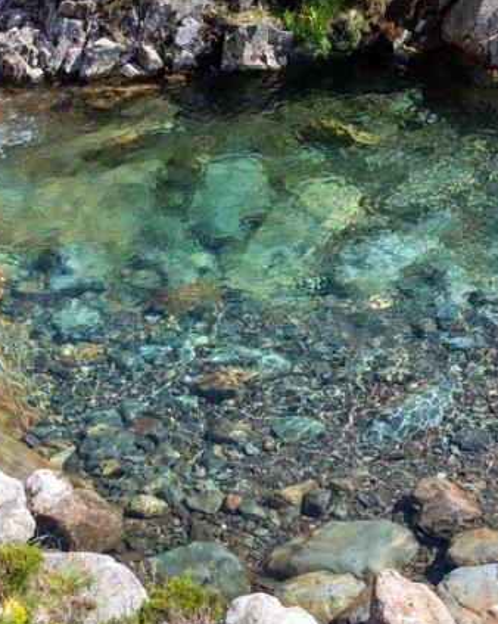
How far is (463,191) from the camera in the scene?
14.6 meters

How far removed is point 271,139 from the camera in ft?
52.9

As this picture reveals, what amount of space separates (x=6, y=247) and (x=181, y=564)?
6.01 meters

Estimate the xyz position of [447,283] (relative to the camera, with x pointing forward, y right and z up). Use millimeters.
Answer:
(12539, 2471, 361)

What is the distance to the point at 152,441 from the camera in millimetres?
10300

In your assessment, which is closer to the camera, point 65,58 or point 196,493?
point 196,493

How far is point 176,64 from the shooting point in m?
17.7

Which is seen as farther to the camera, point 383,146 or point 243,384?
point 383,146

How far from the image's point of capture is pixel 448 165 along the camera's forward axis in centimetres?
1523

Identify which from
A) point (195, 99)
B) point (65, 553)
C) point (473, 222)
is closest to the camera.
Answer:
point (65, 553)

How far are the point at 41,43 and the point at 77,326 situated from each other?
788 cm

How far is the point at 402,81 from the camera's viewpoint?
17.6 metres

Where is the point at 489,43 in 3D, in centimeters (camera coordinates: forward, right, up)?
(1758, 432, 480)

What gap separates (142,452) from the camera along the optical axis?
1019 centimetres

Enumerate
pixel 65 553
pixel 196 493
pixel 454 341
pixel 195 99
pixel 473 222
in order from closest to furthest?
pixel 65 553
pixel 196 493
pixel 454 341
pixel 473 222
pixel 195 99

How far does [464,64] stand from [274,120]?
390 centimetres

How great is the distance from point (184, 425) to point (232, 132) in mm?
7137

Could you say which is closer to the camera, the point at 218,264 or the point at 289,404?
the point at 289,404

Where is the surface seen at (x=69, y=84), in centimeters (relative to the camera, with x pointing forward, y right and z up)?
(1759, -318, 403)

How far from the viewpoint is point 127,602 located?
7.58 meters

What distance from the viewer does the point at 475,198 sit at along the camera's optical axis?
14373mm

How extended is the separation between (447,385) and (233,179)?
554 centimetres

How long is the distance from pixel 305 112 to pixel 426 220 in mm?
3946
